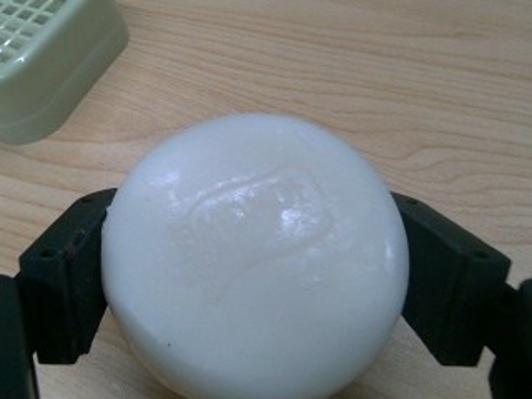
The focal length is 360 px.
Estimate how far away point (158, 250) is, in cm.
7.2
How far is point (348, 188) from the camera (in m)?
0.075
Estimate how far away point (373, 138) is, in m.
0.143
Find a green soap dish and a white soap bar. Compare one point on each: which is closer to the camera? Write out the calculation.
Green soap dish: at (34, 47), depth ≈ 13.4 cm
White soap bar: at (255, 246), depth ≈ 7.0 cm
Compare the depths: 7.0 < 13.4
Closer: white soap bar
